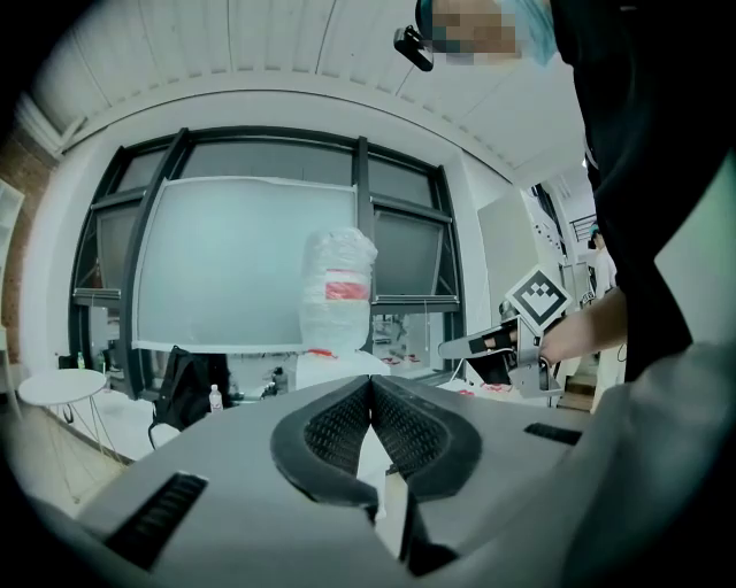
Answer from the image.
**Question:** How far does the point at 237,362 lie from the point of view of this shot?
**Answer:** 1017 millimetres.

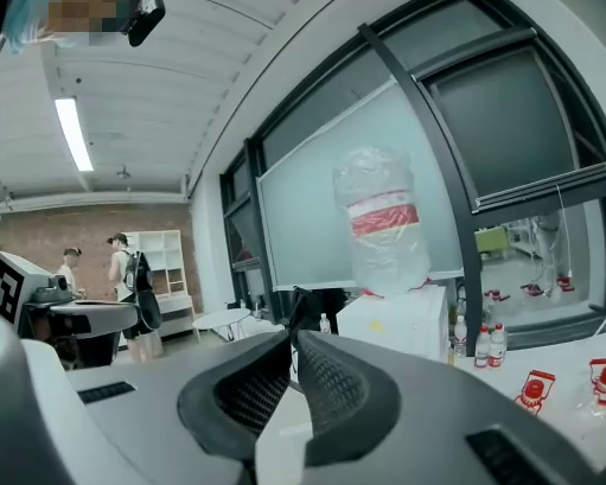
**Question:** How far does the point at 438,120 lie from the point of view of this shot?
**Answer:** 766 millimetres.

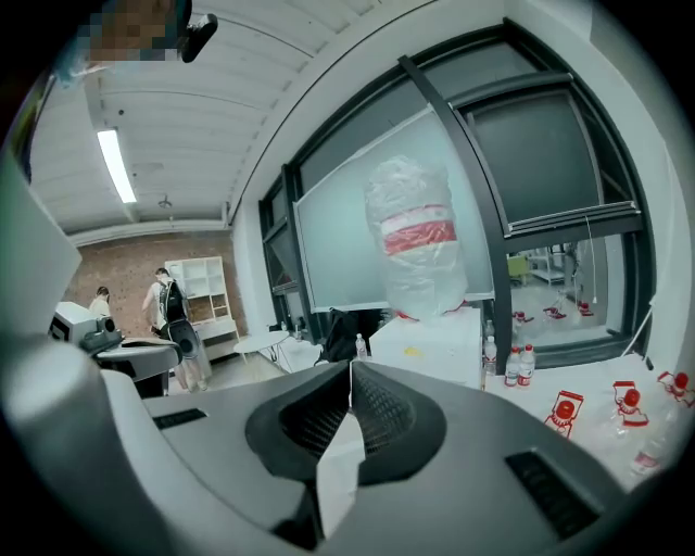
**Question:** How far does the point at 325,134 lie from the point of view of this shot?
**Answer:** 1559 millimetres.

